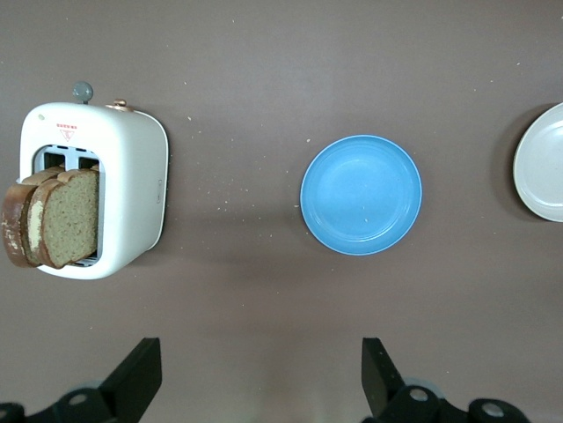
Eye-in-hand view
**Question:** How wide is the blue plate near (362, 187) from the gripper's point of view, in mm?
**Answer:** 200 millimeters

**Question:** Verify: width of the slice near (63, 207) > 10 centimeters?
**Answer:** nope

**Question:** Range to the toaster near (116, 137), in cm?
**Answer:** 40.6 centimeters

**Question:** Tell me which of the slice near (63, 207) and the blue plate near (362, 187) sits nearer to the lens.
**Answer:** the slice

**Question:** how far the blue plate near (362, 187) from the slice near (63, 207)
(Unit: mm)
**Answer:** 426 millimeters

